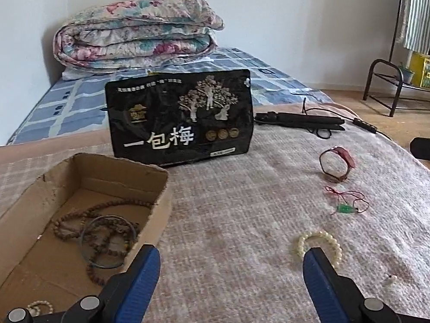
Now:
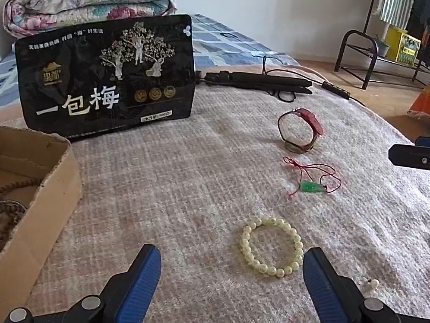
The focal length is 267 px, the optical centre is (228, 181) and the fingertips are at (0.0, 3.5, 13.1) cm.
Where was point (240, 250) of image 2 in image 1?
[297, 253]
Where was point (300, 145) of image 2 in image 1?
[337, 176]
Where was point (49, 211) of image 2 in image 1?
[156, 225]
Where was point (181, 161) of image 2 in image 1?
[247, 189]
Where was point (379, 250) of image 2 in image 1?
[397, 255]
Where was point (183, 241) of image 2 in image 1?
[256, 247]
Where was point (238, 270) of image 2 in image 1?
[297, 267]
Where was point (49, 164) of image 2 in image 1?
[146, 188]
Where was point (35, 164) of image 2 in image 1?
[128, 187]
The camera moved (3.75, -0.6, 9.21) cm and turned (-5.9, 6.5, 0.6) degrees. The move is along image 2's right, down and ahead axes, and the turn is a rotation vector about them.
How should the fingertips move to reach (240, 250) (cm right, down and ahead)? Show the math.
In image 1: (297, 253)
Lens distortion: too large to triangulate
Estimated depth ≈ 22.7 cm
Right of the camera = (x − centre x) × depth ÷ focal length = (240 − 228) × 22.7 ÷ 267 = 1.0 cm
Down from the camera = (y − centre y) × depth ÷ focal length = (250 − 181) × 22.7 ÷ 267 = 5.9 cm
From the fingertips = (right, down, depth) − fingertips = (1.0, 5.9, 22.7) − (0.0, 3.5, 13.1) = (1.0, 2.4, 9.6) cm
Would closing now pinch that exact spot? no
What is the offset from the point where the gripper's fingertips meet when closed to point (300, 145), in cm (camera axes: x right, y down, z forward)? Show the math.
In image 1: (337, 176)
Lens distortion: small
With the camera's turn undone = (337, 176) rotated by (5.9, -6.5, -0.6) degrees = (304, 148)
Disparity in x = 304 − 300 = 4 px, too small to triangulate
Estimated depth ≈ 35.6 cm
Right of the camera ≈ 9.8 cm
Down from the camera ≈ -5.0 cm
From the fingertips = (right, down, depth) − fingertips = (9.8, -5.0, 35.6) − (0.0, 3.5, 13.1) = (9.8, -8.5, 22.5) cm
Would closing now pinch that exact spot? no
